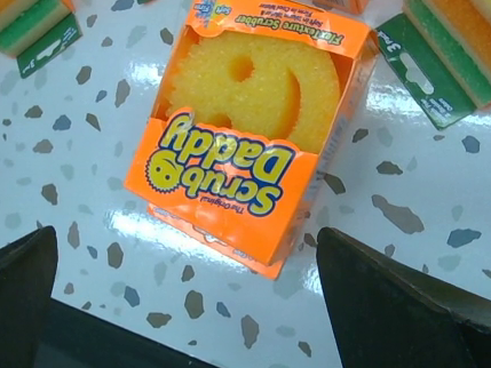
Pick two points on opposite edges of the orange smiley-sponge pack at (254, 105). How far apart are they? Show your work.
True size ≈ 15.3 cm
Endpoints: (199, 239), (296, 4)
Size in pixels = sqrt((296 - 199)^2 + (239 - 4)^2) = 254 px
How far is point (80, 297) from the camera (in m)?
0.343
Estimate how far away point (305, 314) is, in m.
0.270
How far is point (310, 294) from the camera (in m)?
0.268
